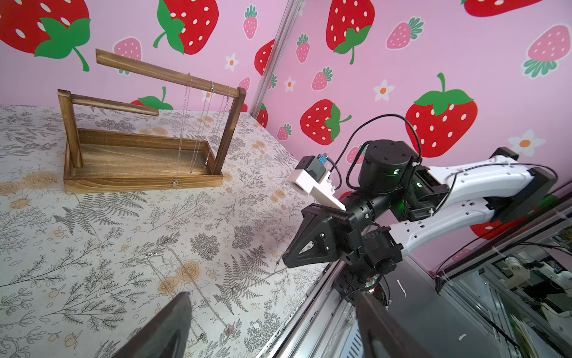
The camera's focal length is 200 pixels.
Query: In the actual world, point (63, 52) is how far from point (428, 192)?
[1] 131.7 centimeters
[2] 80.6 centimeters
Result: 2
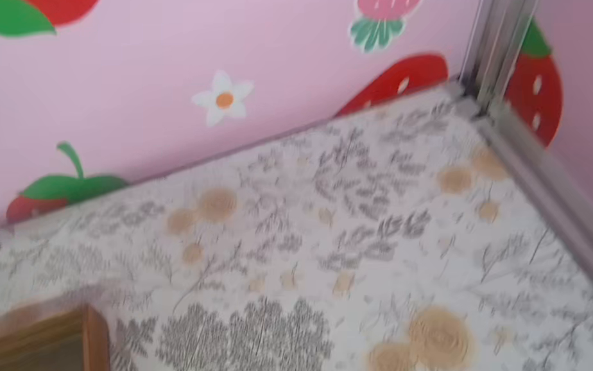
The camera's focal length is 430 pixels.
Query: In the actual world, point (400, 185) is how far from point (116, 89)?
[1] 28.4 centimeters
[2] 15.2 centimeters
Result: 1
